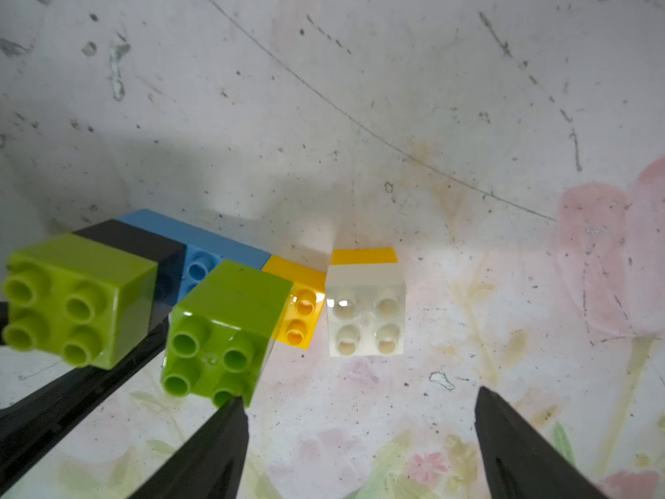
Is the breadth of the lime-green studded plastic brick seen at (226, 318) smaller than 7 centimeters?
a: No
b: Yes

b: Yes

